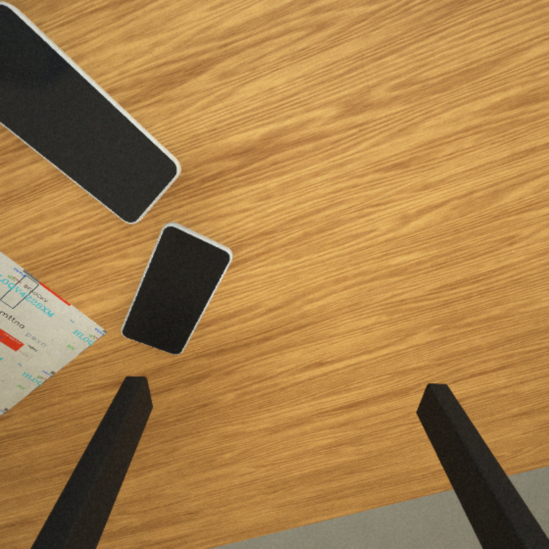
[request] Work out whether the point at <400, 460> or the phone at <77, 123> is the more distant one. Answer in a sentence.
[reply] Between the point at <400, 460> and the phone at <77, 123>, the object deeper in the scene is the point at <400, 460>.
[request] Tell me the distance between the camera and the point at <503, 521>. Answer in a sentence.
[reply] The range from the camera to the point at <503, 521> is 0.073m.
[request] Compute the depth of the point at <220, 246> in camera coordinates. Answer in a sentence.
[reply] The point at <220, 246> has a depth from the camera of 0.283m.
